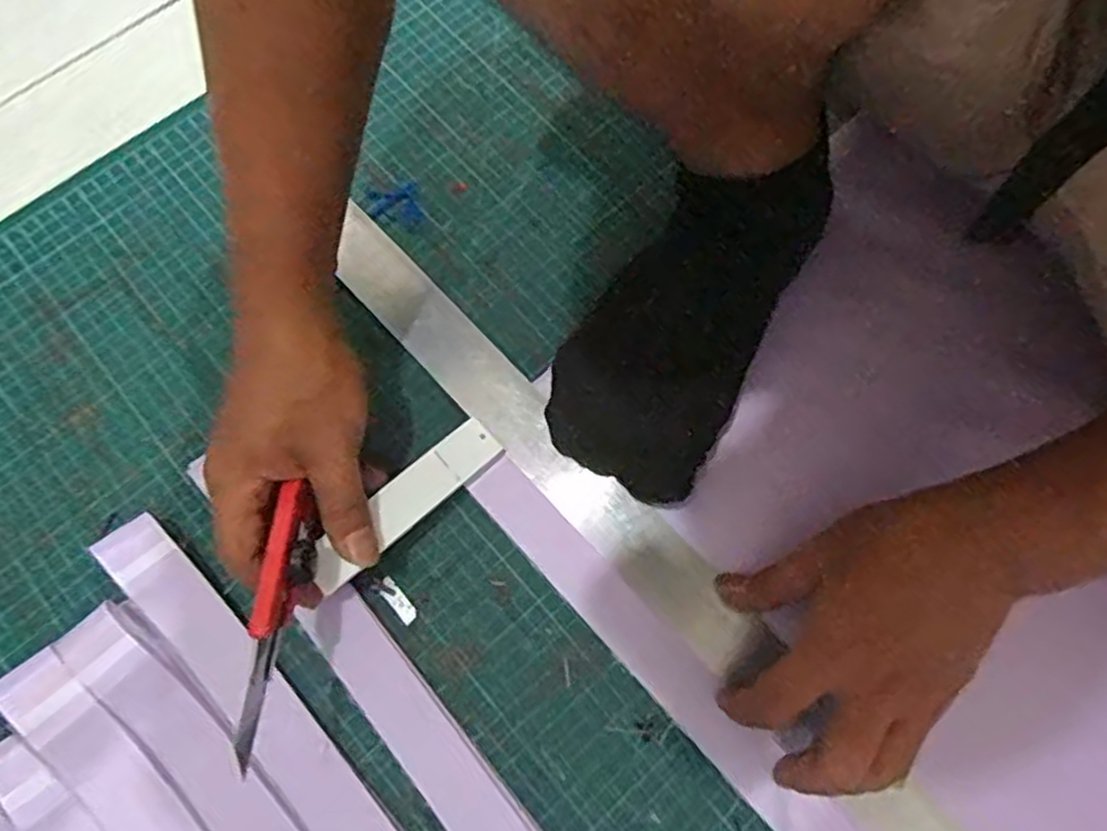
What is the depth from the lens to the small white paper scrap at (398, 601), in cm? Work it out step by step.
Opposite edges: (380, 579), (414, 621)
Physical size parallel to the image plane ~ 2.9 cm
Size in pixels = sqrt((414 - 380)**2 + (621 - 579)**2) = 54 px
Focal length ~ 740 px
Depth = focal length * physical size / size in pixels = 740 * 2.9 / 54 = 39.7 cm
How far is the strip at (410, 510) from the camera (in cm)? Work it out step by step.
Opposite edges: (314, 576), (489, 432)
Physical size parallel to the image plane ~ 11.8 cm
Size in pixels = sqrt((489 - 314)**2 + (576 - 432)**2) = 227 px
Depth = focal length * physical size / size in pixels = 740 * 11.8 / 227 = 38.5 cm
